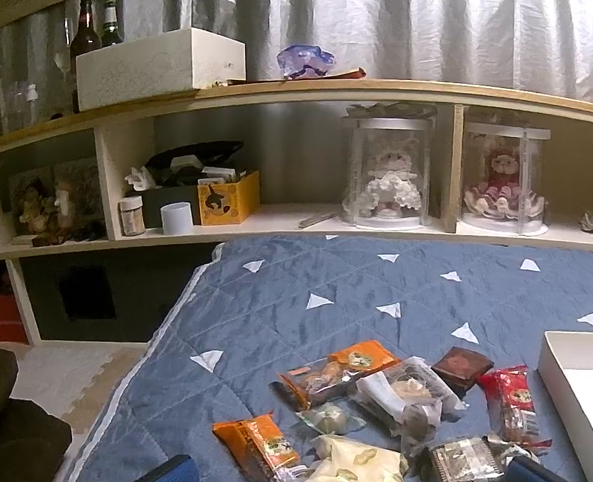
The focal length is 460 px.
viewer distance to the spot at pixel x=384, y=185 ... 872 millimetres
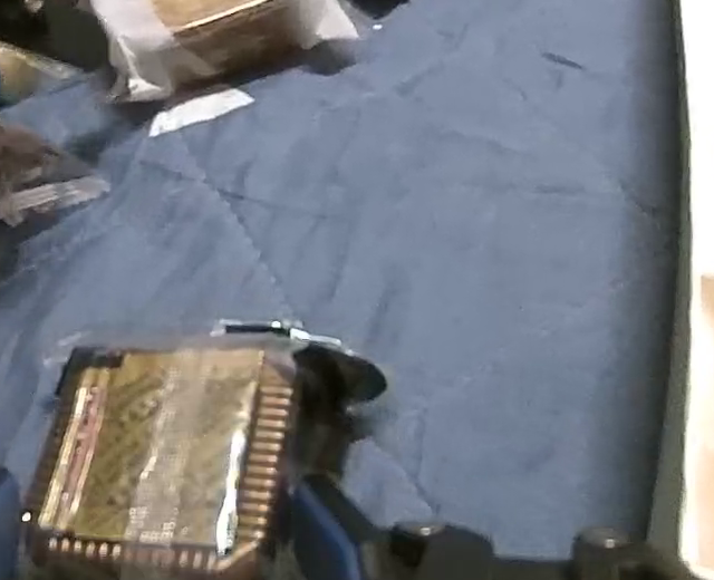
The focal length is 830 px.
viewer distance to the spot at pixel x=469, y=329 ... 219 millimetres
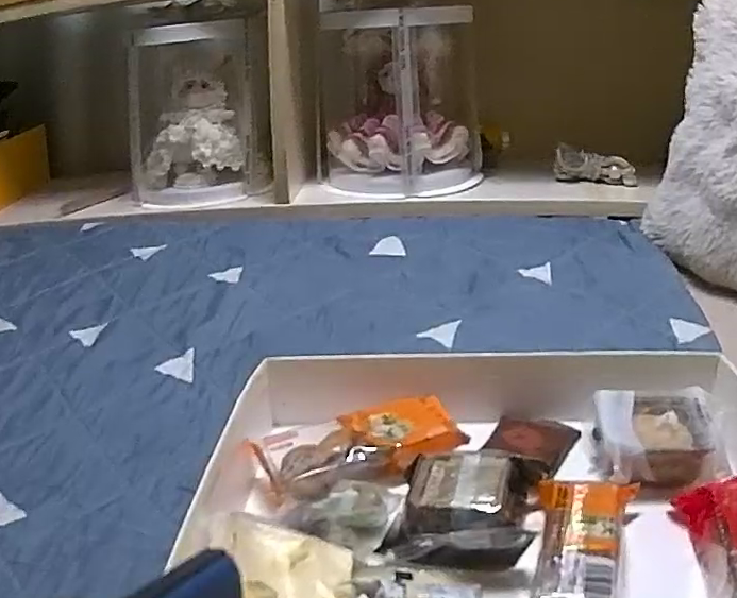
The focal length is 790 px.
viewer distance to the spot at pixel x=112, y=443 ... 526 millimetres
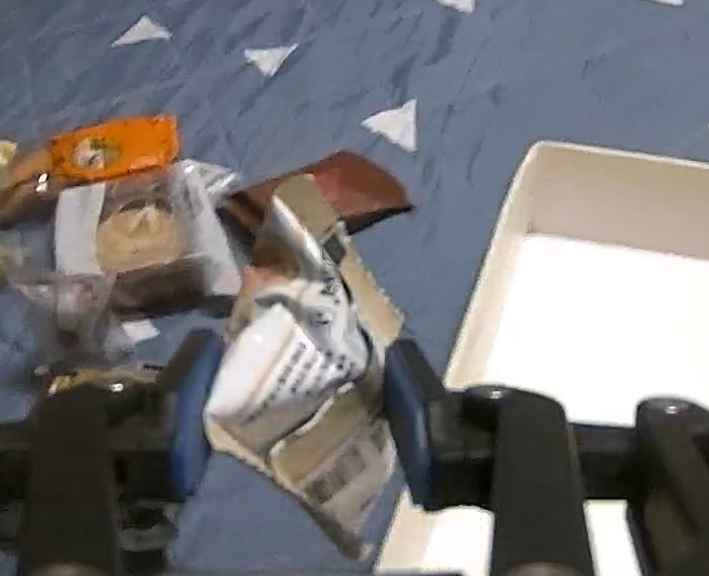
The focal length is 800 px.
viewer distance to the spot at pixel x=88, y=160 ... 398 millimetres
